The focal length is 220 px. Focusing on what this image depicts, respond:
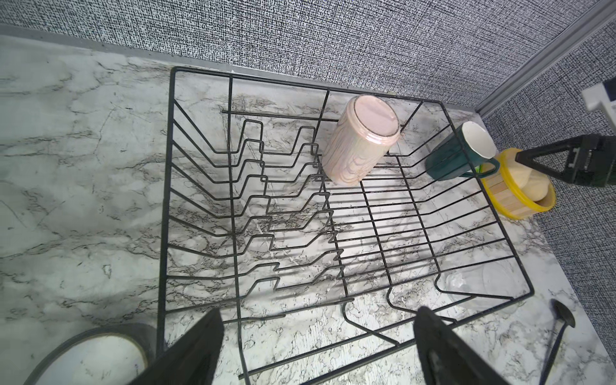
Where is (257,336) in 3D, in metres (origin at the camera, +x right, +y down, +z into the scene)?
(-0.072, 0.166, 0.272)

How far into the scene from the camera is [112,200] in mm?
279

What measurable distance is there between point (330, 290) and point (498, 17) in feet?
2.135

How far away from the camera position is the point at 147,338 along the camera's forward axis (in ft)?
0.703

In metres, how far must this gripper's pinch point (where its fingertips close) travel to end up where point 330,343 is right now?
0.245

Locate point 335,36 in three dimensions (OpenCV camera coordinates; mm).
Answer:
(43, -313, 451)

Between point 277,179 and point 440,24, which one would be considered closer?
point 277,179

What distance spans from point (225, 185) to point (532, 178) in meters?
0.663

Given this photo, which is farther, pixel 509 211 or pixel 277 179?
pixel 509 211

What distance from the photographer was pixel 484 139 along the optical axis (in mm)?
414

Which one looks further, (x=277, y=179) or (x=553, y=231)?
(x=553, y=231)

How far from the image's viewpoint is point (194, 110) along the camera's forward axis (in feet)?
1.199

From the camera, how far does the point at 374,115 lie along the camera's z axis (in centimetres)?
29.1

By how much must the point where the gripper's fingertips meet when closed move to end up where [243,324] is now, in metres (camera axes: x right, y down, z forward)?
(-0.090, 0.102, 0.177)

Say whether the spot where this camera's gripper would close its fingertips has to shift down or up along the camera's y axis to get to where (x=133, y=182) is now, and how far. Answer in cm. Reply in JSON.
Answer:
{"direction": "up", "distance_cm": 6.8}

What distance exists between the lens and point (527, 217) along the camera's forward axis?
1.630 ft

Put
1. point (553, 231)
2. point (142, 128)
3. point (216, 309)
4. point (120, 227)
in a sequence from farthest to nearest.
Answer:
point (553, 231) > point (142, 128) > point (120, 227) > point (216, 309)

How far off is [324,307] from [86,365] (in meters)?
0.262

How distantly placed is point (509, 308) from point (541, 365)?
9.6 centimetres

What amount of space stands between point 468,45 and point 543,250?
19.84 inches

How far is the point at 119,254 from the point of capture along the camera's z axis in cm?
25.9

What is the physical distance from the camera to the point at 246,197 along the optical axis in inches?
13.17

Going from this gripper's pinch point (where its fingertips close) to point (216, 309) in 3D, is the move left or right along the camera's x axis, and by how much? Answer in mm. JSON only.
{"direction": "left", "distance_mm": 42}

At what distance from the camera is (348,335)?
1.006ft

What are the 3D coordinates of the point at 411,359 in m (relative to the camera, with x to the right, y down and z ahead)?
(0.037, 0.058, 0.082)

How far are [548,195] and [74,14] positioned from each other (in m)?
0.983

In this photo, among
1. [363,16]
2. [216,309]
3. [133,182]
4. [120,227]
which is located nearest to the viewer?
[216,309]
